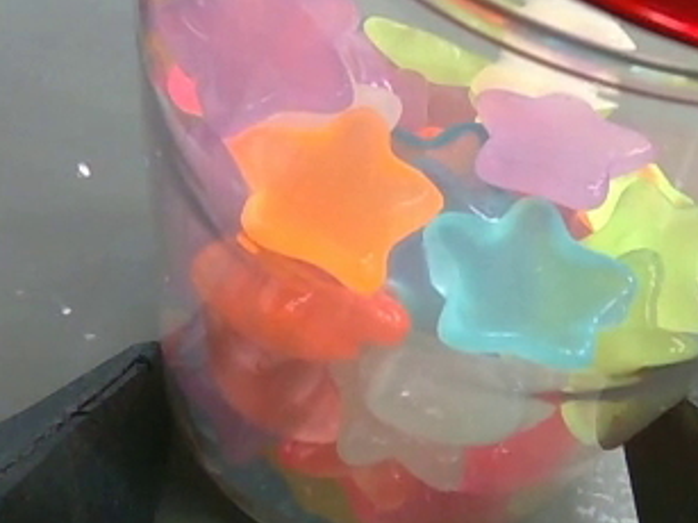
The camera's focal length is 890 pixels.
Operator: Tell me the distance from the viewpoint to the spot at pixel (103, 371).
Robot: 13.0 centimeters
Operator: Tell me the distance from the viewpoint to the spot at pixel (119, 353).
Robot: 14.2 centimeters
Operator: Tell me the distance from the viewpoint to the spot at pixel (87, 394).
Robot: 12.0 centimeters
Operator: Tell me the distance from the viewpoint to the spot at pixel (605, 412).
Robot: 10.0 centimeters
Operator: Tell me the distance from the viewpoint to the spot at pixel (71, 417).
Robot: 11.0 centimeters
Operator: Tell me the distance from the viewpoint to the spot at pixel (176, 521).
Robot: 14.5 centimeters
Operator: Less than 19 centimeters between the lens and the spot at pixel (221, 419)?
Robot: yes
Operator: Using depth, how far is the spot at pixel (605, 412) from the spot at pixel (119, 353)?
Robot: 7.8 centimeters
